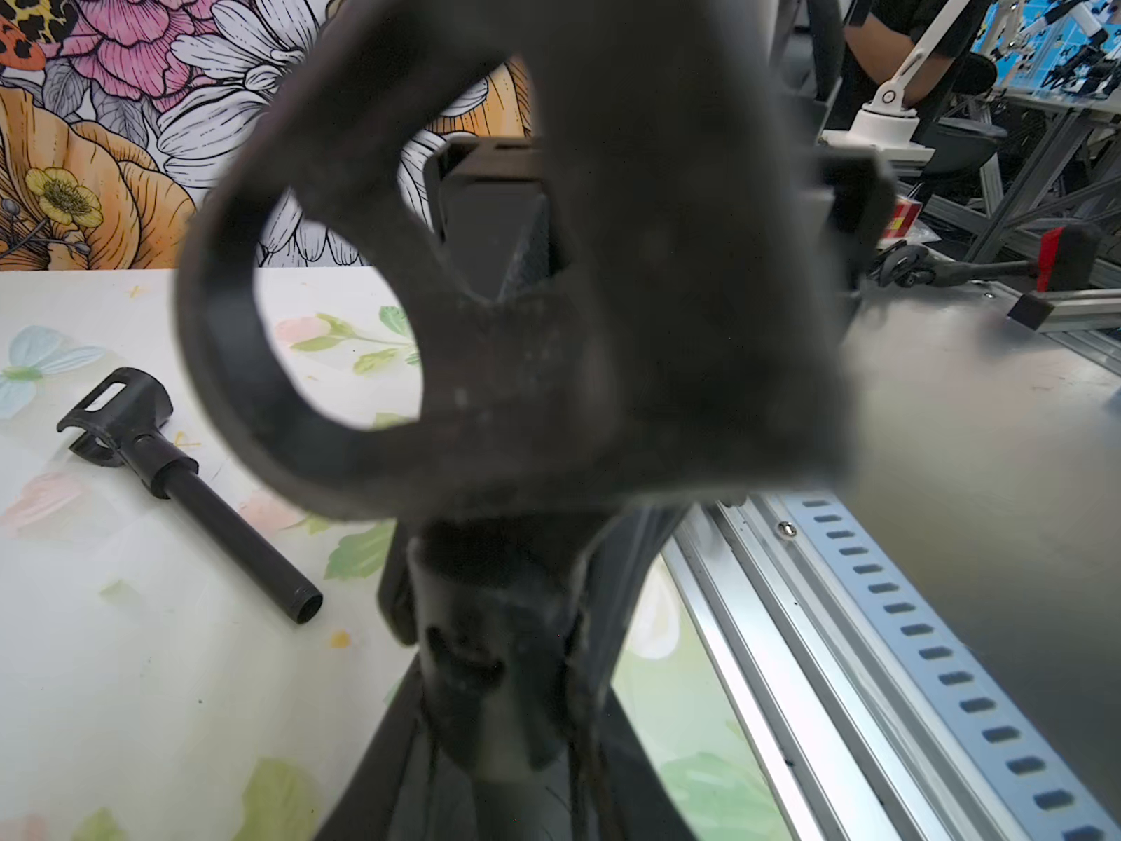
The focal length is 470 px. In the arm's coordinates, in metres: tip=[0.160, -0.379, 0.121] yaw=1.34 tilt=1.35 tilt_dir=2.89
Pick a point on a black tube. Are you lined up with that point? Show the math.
Black tube: pixel (229, 530)
Where the gripper would land if lowered straight down: (483, 827)
Gap right in the picture ≈ -0.136 m
Gap up in the picture ≈ 0.109 m
Picture right, in the arm's axes = (cos(yaw), sin(yaw)) = (cos(1.34), sin(1.34)) = (0.229, 0.973)
Picture up, in the arm's axes = (-sin(yaw), cos(yaw)) = (-0.973, 0.229)
Move = gap right × picture right + gap up × picture up = -0.136 × (0.229, 0.973) + 0.109 × (-0.973, 0.229) = (-0.137, -0.107) m
New position = tip + move = (0.160, -0.379) + (-0.137, -0.107) = (0.023, -0.486) m
Length of the move = √((-0.137)² + (-0.107)²) = 0.174 m
Lined up (within 0.02 m)? 0.174 ≥ 0.02, so no
